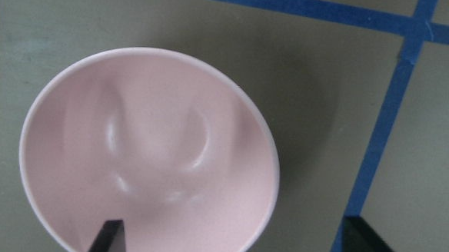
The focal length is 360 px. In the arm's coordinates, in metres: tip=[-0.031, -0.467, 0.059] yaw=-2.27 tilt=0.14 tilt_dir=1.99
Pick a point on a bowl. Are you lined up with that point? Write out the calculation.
Bowl: at (142, 137)
Where the gripper would land: (230, 192)
Offset right in the picture ≈ -0.053 m
Offset up in the picture ≈ 0.022 m
Picture right, in the arm's axes = (cos(yaw), sin(yaw)) = (cos(-2.27), sin(-2.27)) = (-0.644, -0.765)
Picture up, in the arm's axes = (-sin(yaw), cos(yaw)) = (0.765, -0.644)
Move = offset right × picture right + offset up × picture up = -0.053 × (-0.644, -0.765) + 0.022 × (0.765, -0.644) = (0.051, 0.026) m
Target = tip + move = (-0.031, -0.467) + (0.051, 0.026) = (0.020, -0.441) m
Length of the move = √(0.051² + 0.026²) = 0.057 m
Lined up (within 0.02 m)? 0.057 ≥ 0.02, so no
